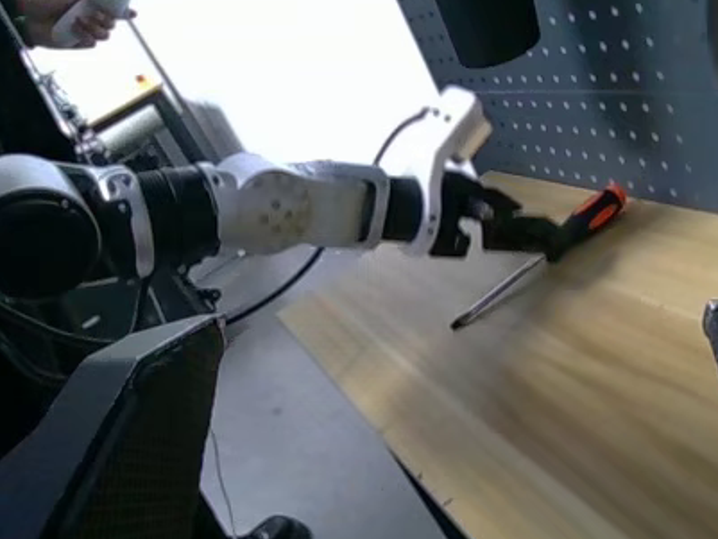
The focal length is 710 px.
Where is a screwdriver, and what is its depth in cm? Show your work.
Location: (604, 205)
Opposite edges: (451, 328), (623, 191)
Size in pixels = sqrt((623 - 451)^2 + (328 - 191)^2) = 220 px
Physical size: about 18.3 cm
Distance from the camera = focal length * physical size / size in pixels = 710 * 18.3 / 220 = 59.1 cm
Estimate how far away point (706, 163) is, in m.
0.497
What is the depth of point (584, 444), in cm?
39.5
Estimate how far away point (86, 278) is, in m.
0.382
